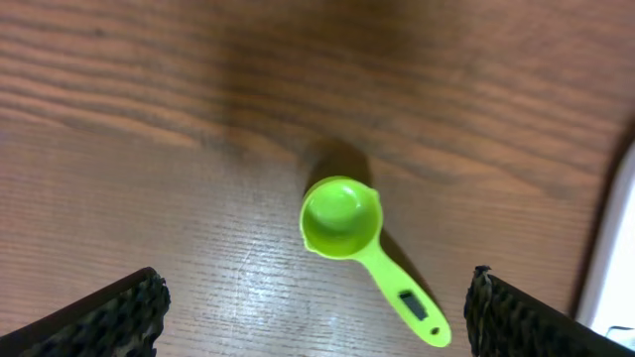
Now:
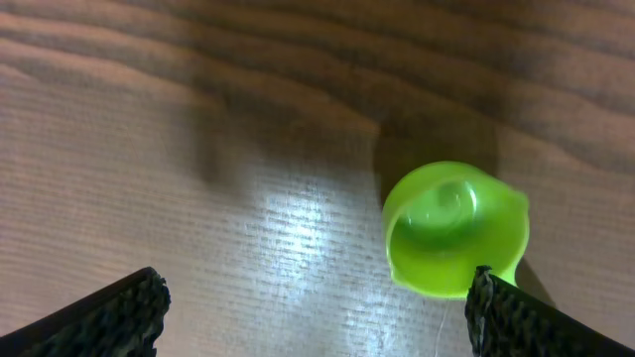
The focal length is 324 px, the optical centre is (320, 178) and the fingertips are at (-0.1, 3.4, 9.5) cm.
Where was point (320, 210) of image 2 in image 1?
[262, 213]
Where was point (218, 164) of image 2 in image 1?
[195, 182]
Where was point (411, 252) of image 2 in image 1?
[320, 235]
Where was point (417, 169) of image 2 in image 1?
[320, 181]
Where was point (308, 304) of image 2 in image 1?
[255, 283]
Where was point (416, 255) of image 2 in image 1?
[323, 237]
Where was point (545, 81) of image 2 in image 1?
[388, 130]
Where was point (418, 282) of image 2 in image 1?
[322, 250]
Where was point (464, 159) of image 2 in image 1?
[349, 175]
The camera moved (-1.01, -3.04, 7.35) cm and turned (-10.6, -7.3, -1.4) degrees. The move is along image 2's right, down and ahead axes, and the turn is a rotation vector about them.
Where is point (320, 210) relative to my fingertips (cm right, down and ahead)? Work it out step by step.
Same point in image 1: (262, 213)
Lens distortion: small
Corrected for the turn = (262, 213) rotated by (10.6, 7.3, 1.4) degrees = (304, 152)
Parallax in y = 152 − 210 = -58 px
Pixels from centre = 152 − 178 = -26 px
Depth = (focal length × move down − pixels from centre × move ahead) ÷ parallax = (324 × (-3.04) − (-26) × 7.35) ÷ (-58) = (-984.96 − (-191.1)) ÷ (-58) = -793.86 ÷ (-58) = 13.7 cm
Right of the camera = (x − centre x) × depth ÷ focal length = (320 − 320) × 13.7 ÷ 324 = 0.0 cm
Down from the camera = (y − centre y) × depth ÷ focal length = (210 − 178) × 13.7 ÷ 324 = 1.4 cm
Offset = (right, down, depth) − fingertips = (0.0, 1.4, 13.7) − (-0.1, 3.4, 9.5) = (0.1, -2.0, 4.2) cm
Would the fingertips close on that exact spot? no
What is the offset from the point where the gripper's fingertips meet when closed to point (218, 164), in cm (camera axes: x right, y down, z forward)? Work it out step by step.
Same point in image 1: (195, 182)
Lens distortion: small
Corrected for the turn = (195, 182) rotated by (10.6, 7.3, 1.4) degrees = (240, 120)
Parallax in y = 120 − 164 = -44 px
Pixels from centre = 120 − 178 = -58 px
Depth = (focal length × move down − pixels from centre × move ahead) ÷ parallax = (324 × (-3.04) − (-58) × 7.35) ÷ (-44) = (-984.96 − (-426.3)) ÷ (-44) = -558.66 ÷ (-44) = 12.7 cm
Right of the camera = (x − centre x) × depth ÷ focal length = (218 − 320) × 12.7 ÷ 324 = -4.0 cm
Down from the camera = (y − centre y) × depth ÷ focal length = (164 − 178) × 12.7 ÷ 324 = -0.5 cm
Offset = (right, down, depth) − fingertips = (-4.0, -0.5, 12.7) − (-0.1, 3.4, 9.5) = (-3.9, -3.9, 3.2) cm
Would the fingertips close on that exact spot? no
